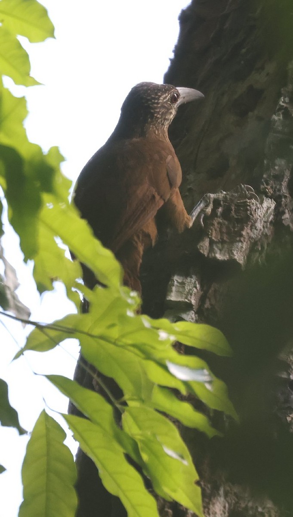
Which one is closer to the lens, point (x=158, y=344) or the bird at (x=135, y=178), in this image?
Point (x=158, y=344).
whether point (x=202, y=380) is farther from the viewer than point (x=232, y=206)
No.
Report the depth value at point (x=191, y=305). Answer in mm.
435 millimetres.
